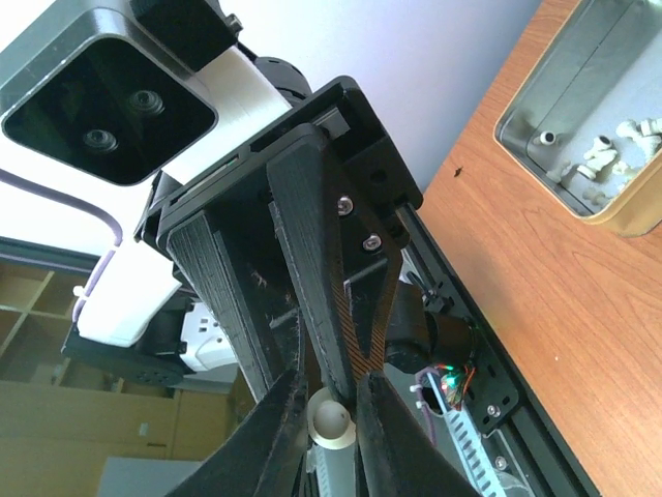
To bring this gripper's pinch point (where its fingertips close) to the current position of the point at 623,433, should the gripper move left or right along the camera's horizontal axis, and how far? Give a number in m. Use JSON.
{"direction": "right", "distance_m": 0.226}

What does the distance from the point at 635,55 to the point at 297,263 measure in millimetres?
435

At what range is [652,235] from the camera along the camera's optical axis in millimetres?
327

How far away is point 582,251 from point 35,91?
422mm

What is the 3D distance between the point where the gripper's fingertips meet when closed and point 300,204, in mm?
51

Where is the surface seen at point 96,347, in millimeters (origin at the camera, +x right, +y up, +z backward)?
(-222, -96, -382)

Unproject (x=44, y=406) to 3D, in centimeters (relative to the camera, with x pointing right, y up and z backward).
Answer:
(-207.8, -116.2, -291.1)

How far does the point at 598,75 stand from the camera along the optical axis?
15.87 inches

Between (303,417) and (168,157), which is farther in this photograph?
(168,157)

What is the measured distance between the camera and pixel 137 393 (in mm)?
3232

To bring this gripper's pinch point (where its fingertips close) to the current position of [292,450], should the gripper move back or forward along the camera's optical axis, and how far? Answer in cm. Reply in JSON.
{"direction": "back", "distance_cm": 2.9}

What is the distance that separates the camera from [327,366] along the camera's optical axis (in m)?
0.101

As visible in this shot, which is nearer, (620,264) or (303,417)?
(303,417)

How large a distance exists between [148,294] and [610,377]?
0.389m

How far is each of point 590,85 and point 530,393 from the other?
0.318 meters

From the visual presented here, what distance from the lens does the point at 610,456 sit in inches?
12.44

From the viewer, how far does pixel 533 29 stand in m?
0.516

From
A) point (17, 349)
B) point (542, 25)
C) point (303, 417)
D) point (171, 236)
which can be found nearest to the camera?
point (303, 417)

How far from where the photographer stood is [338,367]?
0.099 metres

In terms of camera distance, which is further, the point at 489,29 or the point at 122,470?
the point at 122,470

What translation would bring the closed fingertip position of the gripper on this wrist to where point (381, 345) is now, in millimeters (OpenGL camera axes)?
(14, 3, -26)

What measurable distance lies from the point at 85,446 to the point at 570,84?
11.705ft

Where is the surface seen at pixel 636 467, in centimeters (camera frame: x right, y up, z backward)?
(22.8, -16.4, -29.8)

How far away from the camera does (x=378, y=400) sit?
73 millimetres

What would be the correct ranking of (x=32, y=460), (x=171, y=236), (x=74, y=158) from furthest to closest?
(x=32, y=460) > (x=171, y=236) > (x=74, y=158)

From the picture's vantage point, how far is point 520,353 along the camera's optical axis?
415 mm

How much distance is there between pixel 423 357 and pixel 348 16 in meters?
0.450
